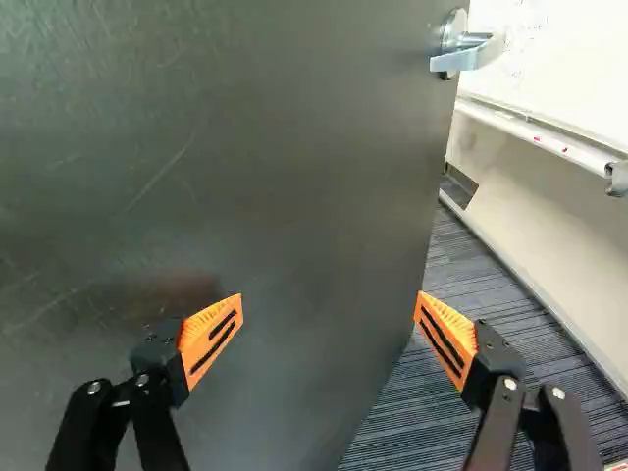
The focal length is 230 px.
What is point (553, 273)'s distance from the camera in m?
0.965

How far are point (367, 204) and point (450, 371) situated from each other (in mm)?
226

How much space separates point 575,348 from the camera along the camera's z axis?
0.890m

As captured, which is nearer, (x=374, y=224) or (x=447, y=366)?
(x=447, y=366)

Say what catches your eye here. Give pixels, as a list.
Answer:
- partly open door (295, 177)

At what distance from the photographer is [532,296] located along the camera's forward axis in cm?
107.3

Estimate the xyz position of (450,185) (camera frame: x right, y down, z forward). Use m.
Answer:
(1.003, -0.470, 1.821)

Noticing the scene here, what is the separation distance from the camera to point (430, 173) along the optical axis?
18.15 inches

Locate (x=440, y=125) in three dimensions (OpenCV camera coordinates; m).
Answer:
(0.207, -0.213, 0.410)

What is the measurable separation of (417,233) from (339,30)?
432 millimetres

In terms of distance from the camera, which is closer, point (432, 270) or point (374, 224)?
point (374, 224)

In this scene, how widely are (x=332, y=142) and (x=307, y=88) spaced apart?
5.3 centimetres

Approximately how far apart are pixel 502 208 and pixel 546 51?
694 millimetres

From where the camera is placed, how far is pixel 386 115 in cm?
27.5

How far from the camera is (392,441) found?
0.788 metres

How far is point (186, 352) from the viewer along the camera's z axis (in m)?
0.121

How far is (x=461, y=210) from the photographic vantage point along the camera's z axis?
1439 millimetres

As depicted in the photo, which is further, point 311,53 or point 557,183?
point 557,183
